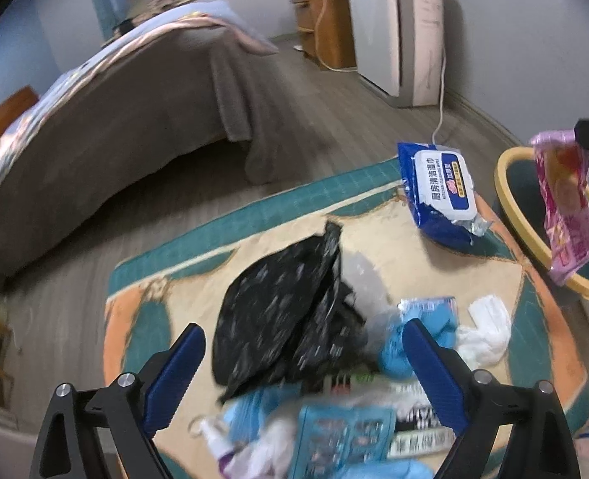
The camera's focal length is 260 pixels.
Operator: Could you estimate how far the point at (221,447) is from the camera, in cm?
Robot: Maybe 15.3 cm.
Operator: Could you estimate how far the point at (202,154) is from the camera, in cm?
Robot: Maybe 90.0 cm.
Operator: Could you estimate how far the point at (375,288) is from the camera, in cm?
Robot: Maybe 20.1 cm.
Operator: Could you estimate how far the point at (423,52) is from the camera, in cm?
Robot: Maybe 68.6 cm.
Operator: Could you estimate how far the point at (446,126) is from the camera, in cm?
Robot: Maybe 76.7 cm.
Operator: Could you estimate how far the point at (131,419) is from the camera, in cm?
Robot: Maybe 4.5 cm.
